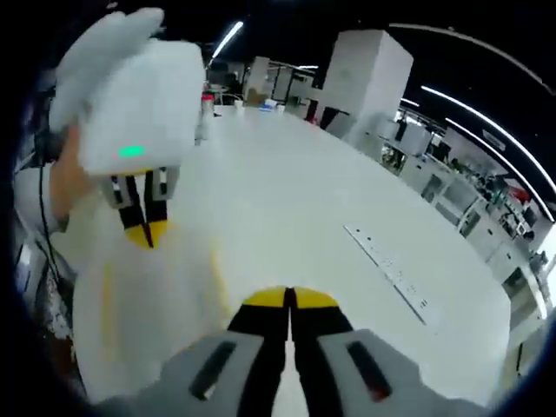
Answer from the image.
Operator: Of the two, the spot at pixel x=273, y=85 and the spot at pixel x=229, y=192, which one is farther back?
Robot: The spot at pixel x=273, y=85.
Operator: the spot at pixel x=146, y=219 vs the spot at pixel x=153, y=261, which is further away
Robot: The spot at pixel x=153, y=261.
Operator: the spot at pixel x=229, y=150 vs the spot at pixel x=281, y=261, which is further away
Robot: The spot at pixel x=229, y=150.
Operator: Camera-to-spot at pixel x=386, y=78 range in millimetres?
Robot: 2073 mm.
